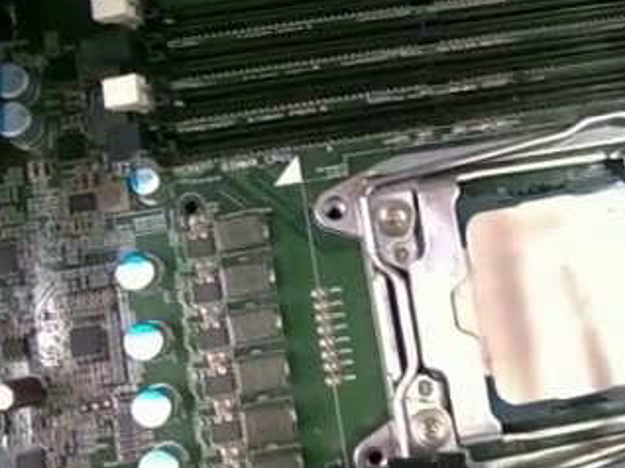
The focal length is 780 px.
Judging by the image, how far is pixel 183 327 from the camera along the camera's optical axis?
178 mm

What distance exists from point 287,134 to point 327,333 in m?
0.046

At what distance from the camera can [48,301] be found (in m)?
0.179

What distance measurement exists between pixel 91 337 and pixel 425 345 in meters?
0.073

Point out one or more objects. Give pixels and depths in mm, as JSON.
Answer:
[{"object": "cpu cover", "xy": [423, 309], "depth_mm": 171}]

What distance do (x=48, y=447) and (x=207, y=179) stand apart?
6.7 cm

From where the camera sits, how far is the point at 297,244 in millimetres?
179

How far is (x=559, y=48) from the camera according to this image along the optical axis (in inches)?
7.14

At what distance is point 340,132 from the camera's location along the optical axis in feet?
0.591

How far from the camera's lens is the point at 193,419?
17.5 cm

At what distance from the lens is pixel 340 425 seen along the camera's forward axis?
0.174 m

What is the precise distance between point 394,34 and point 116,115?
2.59 inches

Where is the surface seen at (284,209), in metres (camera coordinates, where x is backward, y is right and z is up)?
(-0.180, -0.006, 0.006)

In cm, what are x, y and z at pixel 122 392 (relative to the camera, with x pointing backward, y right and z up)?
(-17.6, -4.1, -3.4)

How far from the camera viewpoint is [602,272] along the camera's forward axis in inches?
6.65
